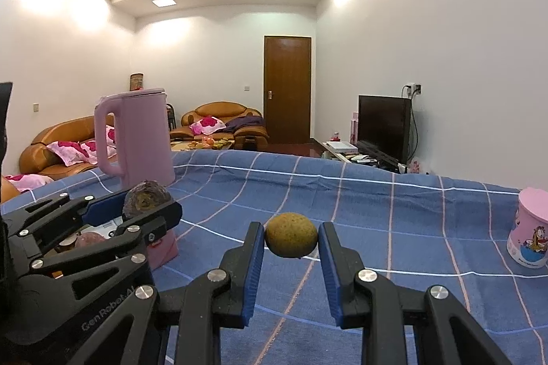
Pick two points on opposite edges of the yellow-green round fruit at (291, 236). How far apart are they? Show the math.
Physical size: about 2.3 cm
Edges: (291, 212), (291, 257)
Size in the image = 257 - 212 = 45 px
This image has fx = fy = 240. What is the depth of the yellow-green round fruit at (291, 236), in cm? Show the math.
Depth = focal length * physical size / size in the image = 240 * 2.3 / 45 = 12.3 cm
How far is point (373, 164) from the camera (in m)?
1.745
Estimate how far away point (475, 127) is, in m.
0.975
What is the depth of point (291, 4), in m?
3.831
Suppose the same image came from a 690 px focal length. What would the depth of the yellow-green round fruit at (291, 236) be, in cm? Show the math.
Depth = focal length * physical size / size in the image = 690 * 2.3 / 45 = 35.3 cm
